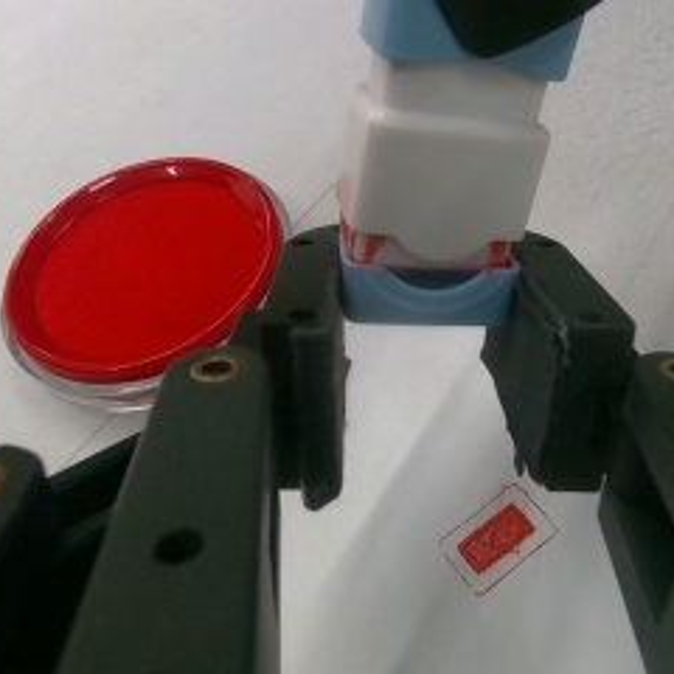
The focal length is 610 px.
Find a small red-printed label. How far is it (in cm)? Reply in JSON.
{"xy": [498, 537], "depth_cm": 12.4}
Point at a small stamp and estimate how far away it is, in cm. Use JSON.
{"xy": [442, 175], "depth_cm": 9.0}
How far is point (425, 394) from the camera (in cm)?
14.5
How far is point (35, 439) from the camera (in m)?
0.150
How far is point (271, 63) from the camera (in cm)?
23.2
